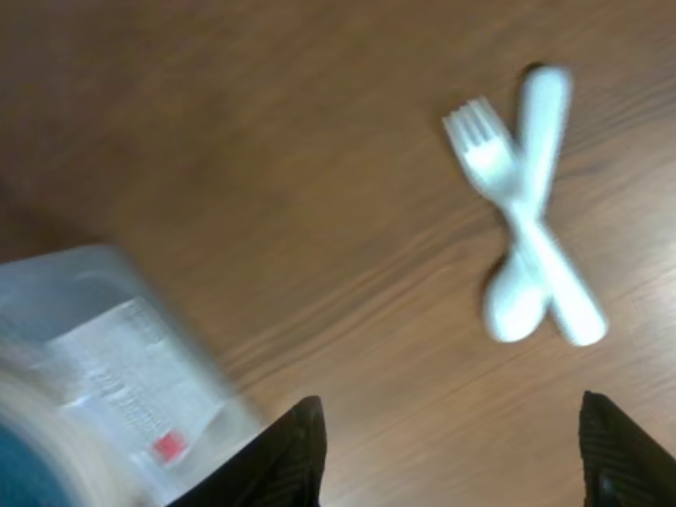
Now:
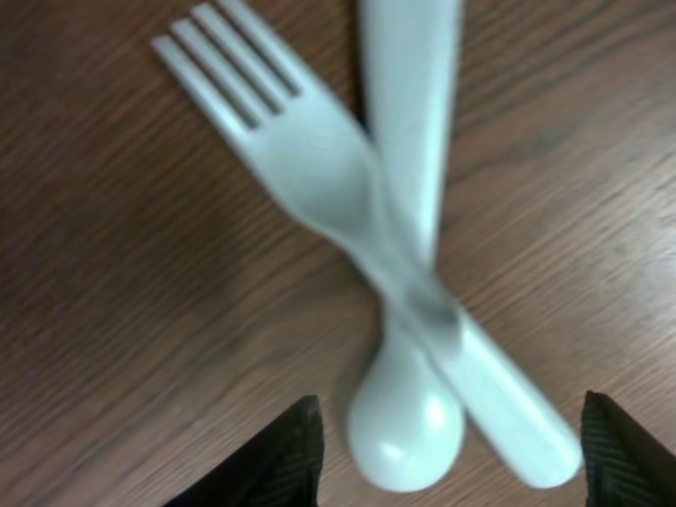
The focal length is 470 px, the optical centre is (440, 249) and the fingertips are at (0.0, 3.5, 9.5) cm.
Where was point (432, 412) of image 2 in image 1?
[527, 294]
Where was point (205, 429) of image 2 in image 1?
[416, 294]
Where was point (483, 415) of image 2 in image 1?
[553, 302]
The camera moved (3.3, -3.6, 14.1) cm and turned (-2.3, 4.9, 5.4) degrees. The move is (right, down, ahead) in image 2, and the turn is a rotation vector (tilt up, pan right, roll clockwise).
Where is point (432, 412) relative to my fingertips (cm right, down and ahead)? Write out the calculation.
Same point in image 1: (527, 294)
Lens distortion: small
Without the rotation = (527, 294) rotated by (2.3, -4.9, -5.4) degrees = (489, 268)
Disparity in y = 268 - 412 = -144 px
Pixels from centre = 268 - 249 = 19 px
Depth = (focal length * move down - pixels from centre * move ahead) / disparity = (470 * (-3.6) - 19 * 14.1) / (-144) = (-1692 - 267.9) / (-144) = -1959.9 / (-144) = 13.6 cm
Right of the camera = (x - centre x) * depth / focal length = (432 - 440) * 13.6 / 470 = -0.2 cm
Down from the camera = (y - centre y) * depth / focal length = (412 - 249) * 13.6 / 470 = 4.7 cm
From the fingertips = (right, down, depth) - fingertips = (-0.2, 4.7, 13.6) - (0.0, 3.5, 9.5) = (-0.2, 1.2, 4.1) cm
Between the fingers? no
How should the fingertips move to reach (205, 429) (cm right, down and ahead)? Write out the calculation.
Same point in image 1: (416, 294)
Lens distortion: small
Without the rotation = (416, 294) rotated by (2.3, -4.9, -5.4) degrees = (379, 279)
Disparity in x = 379 - 205 = 174 px
Pixels from centre = 379 - 440 = -61 px
Depth = (focal length * move right - pixels from centre * move ahead) / disparity = (470 * 3.3 - (-61) * 14.1) / 174 = (1551 - (-860.1)) / 174 = 2411.1 / 174 = 13.9 cm
Right of the camera = (x - centre x) * depth / focal length = (205 - 440) * 13.9 / 470 = -7.0 cm
Down from the camera = (y - centre y) * depth / focal length = (429 - 249) * 13.9 / 470 = 5.3 cm
From the fingertips = (right, down, depth) - fingertips = (-7.0, 5.3, 13.9) - (0.0, 3.5, 9.5) = (-7.0, 1.8, 4.4) cm
Between the fingers? no
